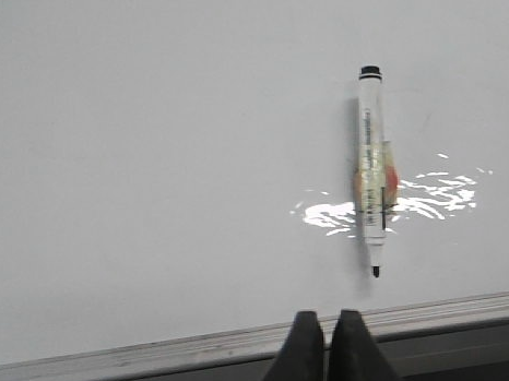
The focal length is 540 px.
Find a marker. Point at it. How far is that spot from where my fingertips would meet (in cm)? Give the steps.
Where the fingertips would meet: at (325, 349), depth ~ 11.6 cm
Marker: at (371, 137), depth ~ 34.4 cm
Ahead = object depth - fingertip depth = 34.4 - 11.6 = 22.8 cm
Right of the fingertips ~ 2.9 cm
Down from the fingertips ~ -7.1 cm
Total distance = sqrt(ahead**2 + right**2 + down**2) = sqrt(22.8**2 + 2.9**2 + (-7.1)**2) = 24.1 cm
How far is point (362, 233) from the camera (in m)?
0.364
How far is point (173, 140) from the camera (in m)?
0.360
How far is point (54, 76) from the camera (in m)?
0.357
